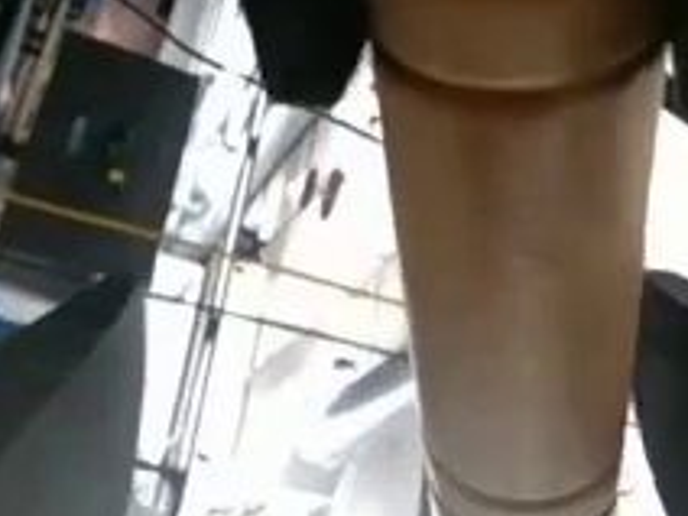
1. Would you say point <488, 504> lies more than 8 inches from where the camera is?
no
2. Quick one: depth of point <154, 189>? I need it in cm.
279.9 centimetres
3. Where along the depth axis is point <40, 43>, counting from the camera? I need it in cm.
314.2 centimetres
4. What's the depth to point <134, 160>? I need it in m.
2.839 metres
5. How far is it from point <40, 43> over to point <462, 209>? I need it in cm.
328.8 centimetres
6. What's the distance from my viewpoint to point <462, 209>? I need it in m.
0.062 metres
